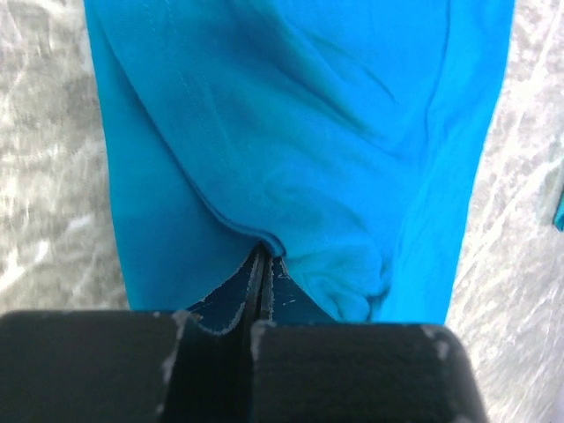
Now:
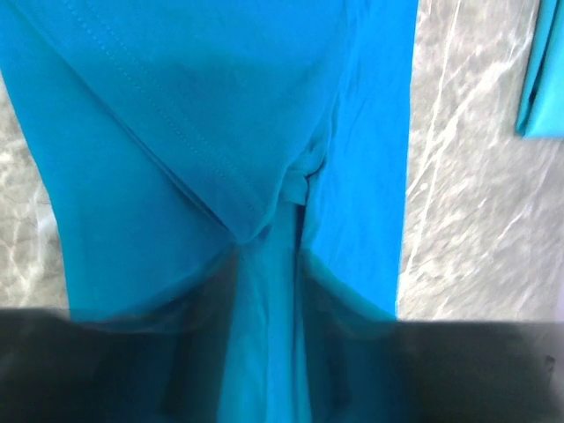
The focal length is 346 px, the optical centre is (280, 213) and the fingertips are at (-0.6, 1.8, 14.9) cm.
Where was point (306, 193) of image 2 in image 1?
[368, 315]
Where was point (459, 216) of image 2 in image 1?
[491, 306]
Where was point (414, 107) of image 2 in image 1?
[469, 213]
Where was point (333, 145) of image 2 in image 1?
[397, 266]
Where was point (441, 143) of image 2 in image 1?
[486, 242]
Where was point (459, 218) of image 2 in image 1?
[491, 309]
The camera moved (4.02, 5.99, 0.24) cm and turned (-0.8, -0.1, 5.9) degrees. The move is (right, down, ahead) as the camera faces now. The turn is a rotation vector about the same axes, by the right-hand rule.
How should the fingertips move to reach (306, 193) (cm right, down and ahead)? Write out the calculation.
In image 1: (368, 315)
Lens distortion: small
Without the rotation = (368, 315) rotated by (0.8, 0.1, -5.9) degrees = (378, 300)
Shift in y = 300 − 193 = 107 px
Pixels from centre = 300 − 213 = 87 px
Depth = (focal length × move down − pixels from centre × move ahead) / shift = (346 × 5.99 − 87 × 0.24) / 107 = (2072.54 − 20.88) / 107 = 2051.66 / 107 = 19.2 cm
Right of the camera = (x − centre x) × depth / focal length = (306 − 280) × 19.2 / 346 = 1.4 cm
Down from the camera = (y − centre y) × depth / focal length = (193 − 213) × 19.2 / 346 = -1.1 cm
Offset = (right, down, depth) − fingertips = (1.4, -1.1, 19.2) − (-0.6, 1.8, 14.9) = (2.0, -2.9, 4.3) cm
Between the fingers? no
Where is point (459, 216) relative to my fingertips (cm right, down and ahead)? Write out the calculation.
In image 1: (491, 306)
Lens distortion: small
Without the rotation = (491, 306) rotated by (0.8, 0.1, -5.9) degrees = (499, 279)
Shift in y = 279 − 216 = 63 px
Pixels from centre = 279 − 213 = 66 px
Depth = (focal length × move down − pixels from centre × move ahead) / shift = (346 × 5.99 − 66 × 0.24) / 63 = (2072.54 − 15.84) / 63 = 2056.7 / 63 = 32.6 cm
Right of the camera = (x − centre x) × depth / focal length = (459 − 280) × 32.6 / 346 = 16.9 cm
Down from the camera = (y − centre y) × depth / focal length = (216 − 213) × 32.6 / 346 = 0.3 cm
Offset = (right, down, depth) − fingertips = (16.9, 0.3, 32.6) − (-0.6, 1.8, 14.9) = (17.5, -1.5, 17.7) cm
Between the fingers? no
